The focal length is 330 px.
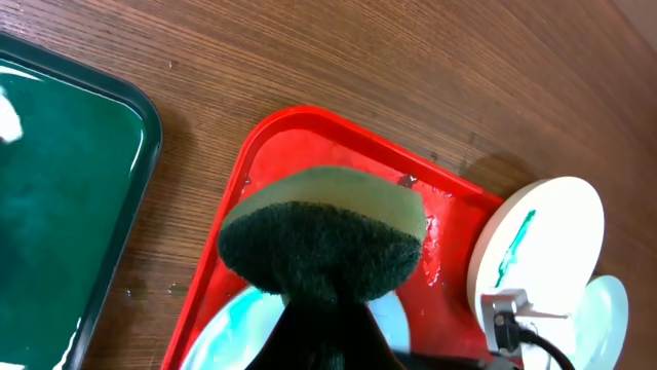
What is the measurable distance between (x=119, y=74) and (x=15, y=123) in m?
0.054

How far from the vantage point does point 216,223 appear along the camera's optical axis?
0.207 m

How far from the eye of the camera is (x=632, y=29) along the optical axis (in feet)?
1.363

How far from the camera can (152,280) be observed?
207 mm

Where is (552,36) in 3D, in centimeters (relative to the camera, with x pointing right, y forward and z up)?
(23.7, 34.9, 15.8)

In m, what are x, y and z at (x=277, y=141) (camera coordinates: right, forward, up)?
(-0.035, 0.227, 0.030)

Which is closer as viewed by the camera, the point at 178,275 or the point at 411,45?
the point at 178,275

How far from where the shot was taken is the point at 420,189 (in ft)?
0.949

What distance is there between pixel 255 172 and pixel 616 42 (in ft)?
1.542

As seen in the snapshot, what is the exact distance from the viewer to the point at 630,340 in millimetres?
528

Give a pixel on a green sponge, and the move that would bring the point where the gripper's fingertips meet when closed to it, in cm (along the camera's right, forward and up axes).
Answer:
(323, 231), offset (0.0, -1.7, 2.3)

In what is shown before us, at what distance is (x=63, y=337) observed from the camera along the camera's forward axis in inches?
7.35

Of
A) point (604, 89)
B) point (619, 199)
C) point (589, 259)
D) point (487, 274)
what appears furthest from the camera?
point (619, 199)

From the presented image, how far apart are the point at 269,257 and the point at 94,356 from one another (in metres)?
0.190

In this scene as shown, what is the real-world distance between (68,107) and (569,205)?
43.2cm

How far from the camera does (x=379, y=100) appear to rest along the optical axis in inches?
10.39

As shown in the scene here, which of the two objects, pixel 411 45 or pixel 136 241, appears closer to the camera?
pixel 136 241

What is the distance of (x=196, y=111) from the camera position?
206mm
